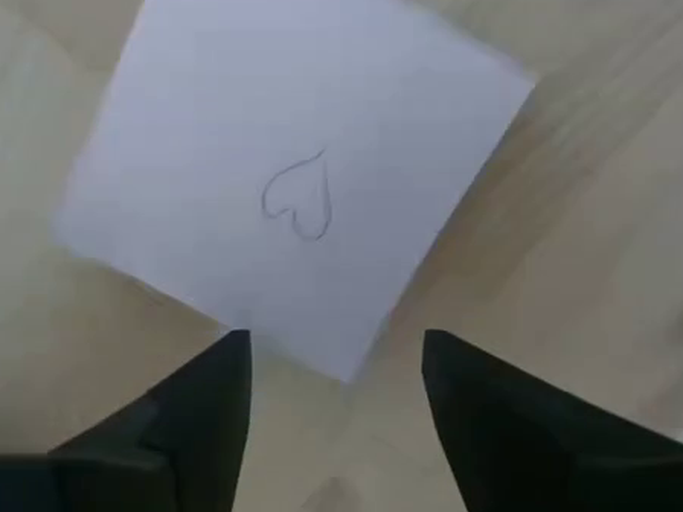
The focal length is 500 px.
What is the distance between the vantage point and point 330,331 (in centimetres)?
11.1

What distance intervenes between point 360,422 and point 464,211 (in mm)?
59

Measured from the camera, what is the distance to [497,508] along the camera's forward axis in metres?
0.078

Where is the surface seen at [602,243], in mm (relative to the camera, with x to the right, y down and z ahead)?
(58, -3, 116)

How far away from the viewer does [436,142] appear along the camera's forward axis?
0.103m

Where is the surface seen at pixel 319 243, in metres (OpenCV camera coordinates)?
(-0.005, -0.003, 0.106)

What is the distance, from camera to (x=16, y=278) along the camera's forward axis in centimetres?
11.6

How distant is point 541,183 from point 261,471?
100 mm

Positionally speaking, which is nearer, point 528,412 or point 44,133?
point 528,412

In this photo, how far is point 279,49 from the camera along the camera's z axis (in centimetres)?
9.6

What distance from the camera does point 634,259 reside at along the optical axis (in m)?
0.118

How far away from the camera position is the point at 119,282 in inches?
4.59

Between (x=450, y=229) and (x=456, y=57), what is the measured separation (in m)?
0.036

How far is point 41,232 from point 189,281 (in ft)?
0.136

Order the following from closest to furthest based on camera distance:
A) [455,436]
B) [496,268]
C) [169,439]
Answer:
1. [169,439]
2. [455,436]
3. [496,268]

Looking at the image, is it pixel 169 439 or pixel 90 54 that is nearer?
pixel 169 439

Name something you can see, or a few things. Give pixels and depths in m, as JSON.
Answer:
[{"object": "heart", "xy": [302, 198], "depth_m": 0.103}]

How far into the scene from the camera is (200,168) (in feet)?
0.330
